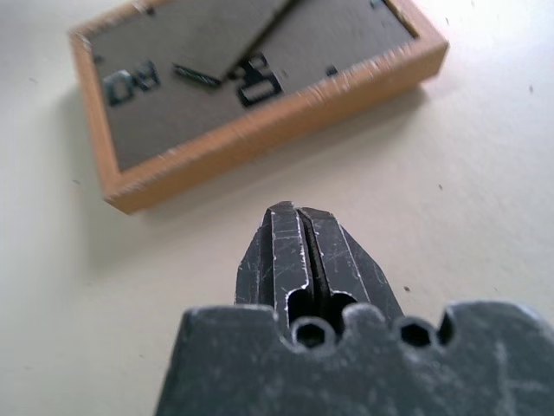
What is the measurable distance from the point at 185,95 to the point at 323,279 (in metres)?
0.131

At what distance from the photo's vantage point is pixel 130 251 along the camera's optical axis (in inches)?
6.59

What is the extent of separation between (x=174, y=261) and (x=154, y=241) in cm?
1.6

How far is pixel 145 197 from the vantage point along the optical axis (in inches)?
6.28

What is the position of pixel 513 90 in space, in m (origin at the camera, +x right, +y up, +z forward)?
(0.121, 0.059, 0.169)

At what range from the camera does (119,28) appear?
7.64 inches

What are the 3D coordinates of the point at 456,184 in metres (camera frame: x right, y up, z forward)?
(0.084, 0.011, 0.154)

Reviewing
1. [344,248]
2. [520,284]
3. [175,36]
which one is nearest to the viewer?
[344,248]

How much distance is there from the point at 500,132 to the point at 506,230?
0.050 meters

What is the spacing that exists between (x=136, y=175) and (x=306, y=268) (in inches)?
4.39

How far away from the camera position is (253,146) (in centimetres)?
15.9

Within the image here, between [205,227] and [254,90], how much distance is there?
2.69 inches

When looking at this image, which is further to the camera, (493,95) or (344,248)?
(493,95)

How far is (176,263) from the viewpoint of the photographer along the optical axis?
160 millimetres

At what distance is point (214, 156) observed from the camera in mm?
154

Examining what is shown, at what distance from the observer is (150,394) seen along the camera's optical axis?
0.452 feet

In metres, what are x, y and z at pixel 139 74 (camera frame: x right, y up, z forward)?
(-0.069, 0.069, 0.176)

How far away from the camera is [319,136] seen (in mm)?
173

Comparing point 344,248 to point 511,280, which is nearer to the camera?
point 344,248

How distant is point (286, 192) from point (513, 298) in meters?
0.102

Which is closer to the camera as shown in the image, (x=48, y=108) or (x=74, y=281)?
(x=74, y=281)

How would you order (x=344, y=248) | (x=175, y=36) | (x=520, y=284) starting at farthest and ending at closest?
(x=175, y=36) > (x=520, y=284) > (x=344, y=248)

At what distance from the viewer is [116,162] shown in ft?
0.512
